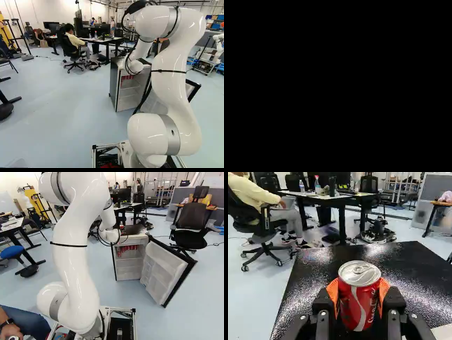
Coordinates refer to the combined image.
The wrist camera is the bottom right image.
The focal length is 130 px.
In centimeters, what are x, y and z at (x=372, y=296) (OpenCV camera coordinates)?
(4.3, 5.4, 16.0)

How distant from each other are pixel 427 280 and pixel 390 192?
5709mm

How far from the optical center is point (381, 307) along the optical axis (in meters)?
0.136

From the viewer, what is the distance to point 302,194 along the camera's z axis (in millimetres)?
1814

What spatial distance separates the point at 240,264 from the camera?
1.861 m

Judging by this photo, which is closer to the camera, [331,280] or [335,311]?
[335,311]

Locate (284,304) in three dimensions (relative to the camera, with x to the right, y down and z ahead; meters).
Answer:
(-0.105, 0.093, 0.256)

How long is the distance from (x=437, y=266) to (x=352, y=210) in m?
4.846

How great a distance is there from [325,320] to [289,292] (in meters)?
0.187

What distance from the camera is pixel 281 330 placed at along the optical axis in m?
0.210

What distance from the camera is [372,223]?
114.91 inches

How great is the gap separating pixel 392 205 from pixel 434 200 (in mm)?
2816

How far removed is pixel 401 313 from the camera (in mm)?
120

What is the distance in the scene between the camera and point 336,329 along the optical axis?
0.205 meters

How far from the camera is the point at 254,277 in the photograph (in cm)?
160.3

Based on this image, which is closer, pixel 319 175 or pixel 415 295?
pixel 415 295

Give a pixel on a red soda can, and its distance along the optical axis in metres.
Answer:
(358, 300), 0.159 metres

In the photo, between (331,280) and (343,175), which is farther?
(343,175)
